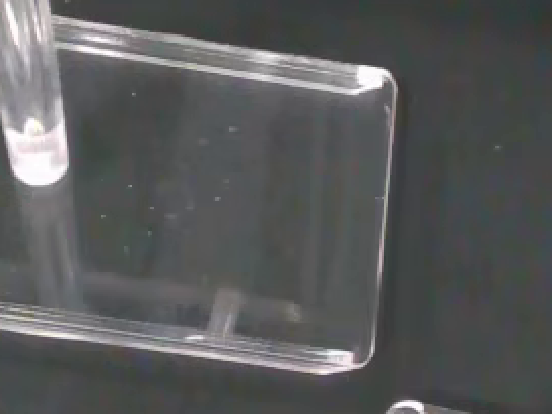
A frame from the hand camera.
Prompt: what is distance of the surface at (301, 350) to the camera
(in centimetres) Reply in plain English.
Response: In camera coordinates, the surface at (301, 350) has a depth of 34.0 centimetres.

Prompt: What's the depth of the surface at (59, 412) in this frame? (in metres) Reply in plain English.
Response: The surface at (59, 412) has a depth from the camera of 0.325 metres.

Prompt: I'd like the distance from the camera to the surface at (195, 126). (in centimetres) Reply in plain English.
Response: The distance from the camera to the surface at (195, 126) is 36.6 centimetres.

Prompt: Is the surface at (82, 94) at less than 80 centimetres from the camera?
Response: yes

